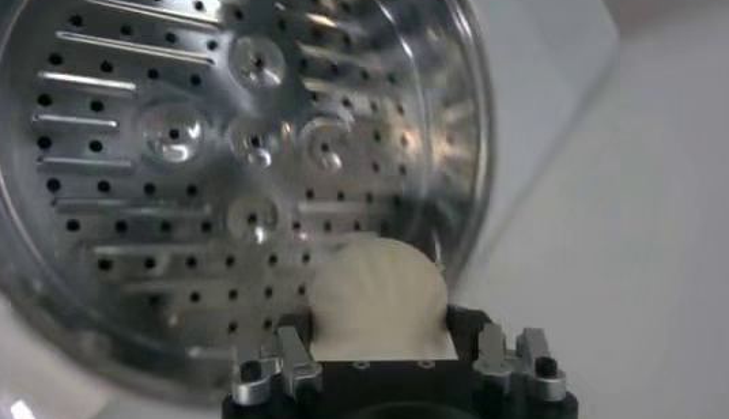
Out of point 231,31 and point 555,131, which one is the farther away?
Point 555,131
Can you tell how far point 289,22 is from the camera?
About 328 mm
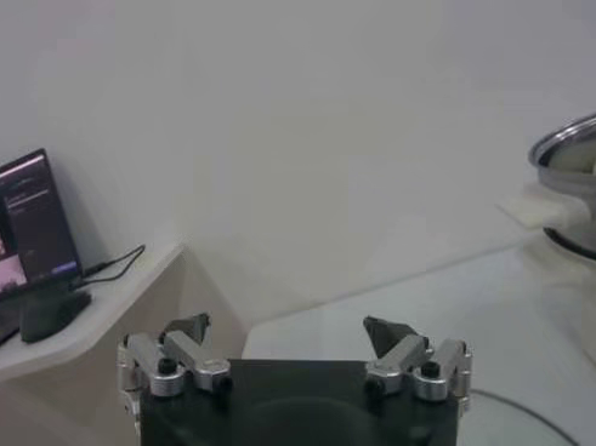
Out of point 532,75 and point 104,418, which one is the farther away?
Point 104,418
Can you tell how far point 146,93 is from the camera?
About 666 mm
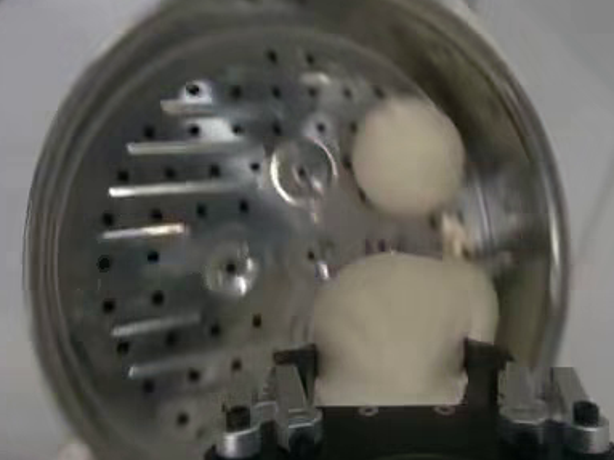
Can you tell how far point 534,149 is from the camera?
About 323 mm
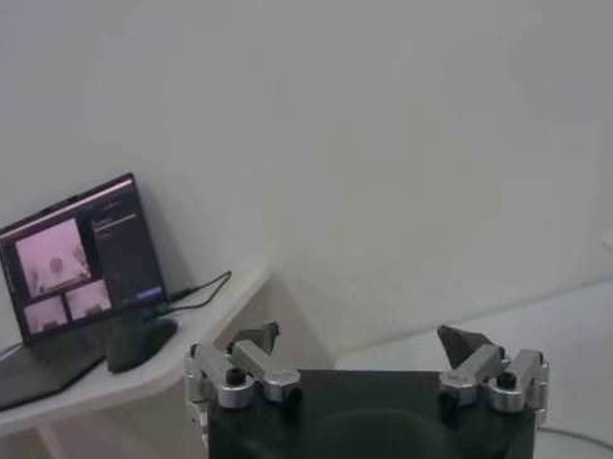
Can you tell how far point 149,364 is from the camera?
About 510 mm
